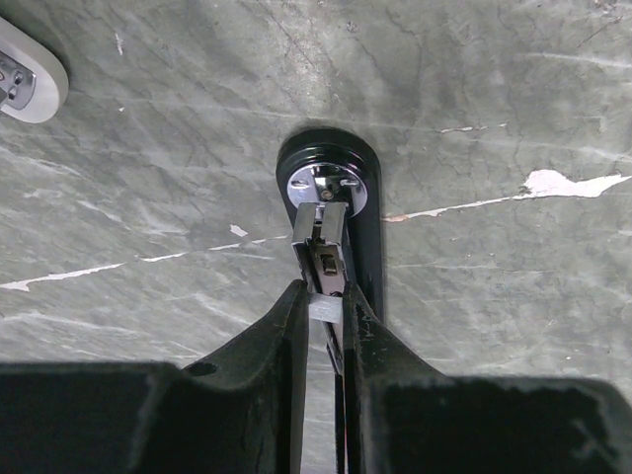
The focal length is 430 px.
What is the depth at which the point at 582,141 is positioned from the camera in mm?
130

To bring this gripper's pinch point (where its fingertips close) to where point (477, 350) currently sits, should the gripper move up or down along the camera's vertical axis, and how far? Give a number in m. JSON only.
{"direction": "down", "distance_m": 0.051}

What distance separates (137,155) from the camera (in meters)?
0.165

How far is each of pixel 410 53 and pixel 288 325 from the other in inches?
3.18

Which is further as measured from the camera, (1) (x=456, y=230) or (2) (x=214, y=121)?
(1) (x=456, y=230)

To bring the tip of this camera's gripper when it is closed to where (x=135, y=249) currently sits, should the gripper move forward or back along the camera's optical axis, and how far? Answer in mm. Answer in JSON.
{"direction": "forward", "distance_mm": 66}

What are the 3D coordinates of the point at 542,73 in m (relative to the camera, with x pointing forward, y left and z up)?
(0.116, -0.064, 0.046)

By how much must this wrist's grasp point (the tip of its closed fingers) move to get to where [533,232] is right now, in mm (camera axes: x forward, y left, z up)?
(17, -84, 20)

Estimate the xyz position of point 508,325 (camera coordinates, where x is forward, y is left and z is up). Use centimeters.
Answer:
(22.5, -10.5, -4.8)

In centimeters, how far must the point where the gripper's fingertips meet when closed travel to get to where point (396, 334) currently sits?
11.7

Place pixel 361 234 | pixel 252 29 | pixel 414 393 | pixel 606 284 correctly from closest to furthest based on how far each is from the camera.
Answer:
pixel 414 393
pixel 252 29
pixel 361 234
pixel 606 284

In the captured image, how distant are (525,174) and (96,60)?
144 mm

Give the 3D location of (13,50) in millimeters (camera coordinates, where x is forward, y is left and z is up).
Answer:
(126, 85, 53)

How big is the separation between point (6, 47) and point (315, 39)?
0.087m

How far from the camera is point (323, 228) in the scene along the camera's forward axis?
0.469 ft

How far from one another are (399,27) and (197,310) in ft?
0.655

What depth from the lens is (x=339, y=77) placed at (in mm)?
127

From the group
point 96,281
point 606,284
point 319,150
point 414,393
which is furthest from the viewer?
point 96,281

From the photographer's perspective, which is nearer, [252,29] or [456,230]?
[252,29]

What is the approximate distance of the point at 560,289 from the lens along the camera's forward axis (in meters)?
0.194

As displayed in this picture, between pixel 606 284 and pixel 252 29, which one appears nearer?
pixel 252 29

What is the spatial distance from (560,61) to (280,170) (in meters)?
0.091

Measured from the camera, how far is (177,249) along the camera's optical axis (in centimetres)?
21.0

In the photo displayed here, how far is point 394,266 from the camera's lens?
0.646 ft

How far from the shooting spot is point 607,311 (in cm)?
20.2

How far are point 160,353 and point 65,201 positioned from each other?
0.164 m

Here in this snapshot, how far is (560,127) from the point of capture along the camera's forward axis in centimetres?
12.8
